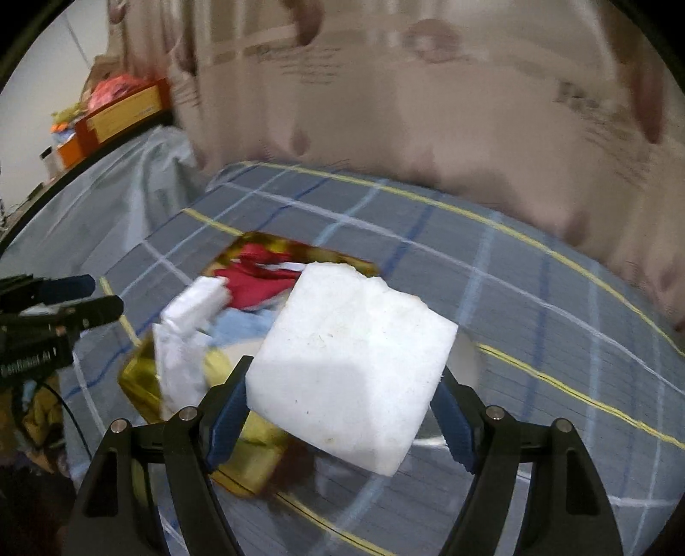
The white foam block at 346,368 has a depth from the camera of 9.0 cm.
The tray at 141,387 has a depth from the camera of 20.1 cm.
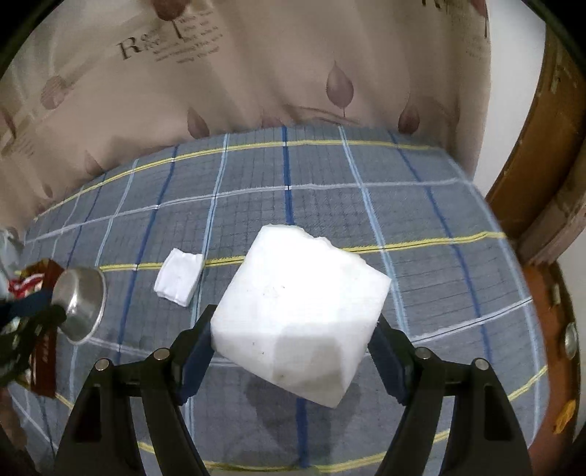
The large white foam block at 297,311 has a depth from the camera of 8.9 cm.
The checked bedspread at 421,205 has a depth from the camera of 27.3 cm.
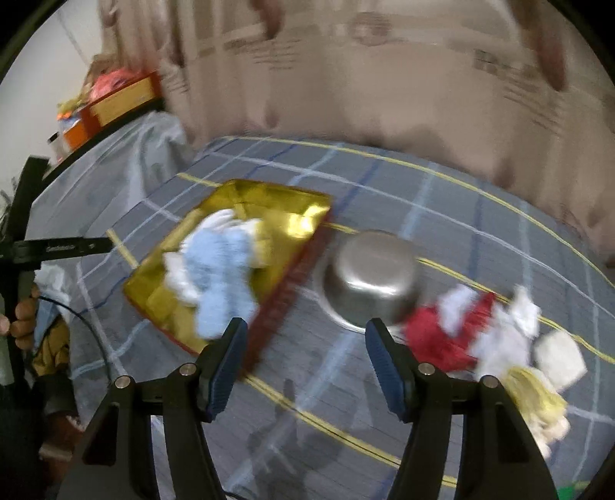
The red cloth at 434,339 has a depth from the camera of 17.6 cm.
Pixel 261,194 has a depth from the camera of 34.4 cm.
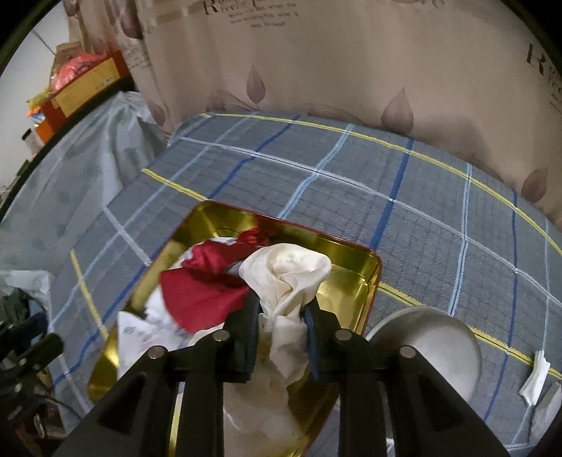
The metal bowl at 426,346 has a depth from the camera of 10.9 cm.
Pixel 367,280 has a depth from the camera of 17.1 cm.
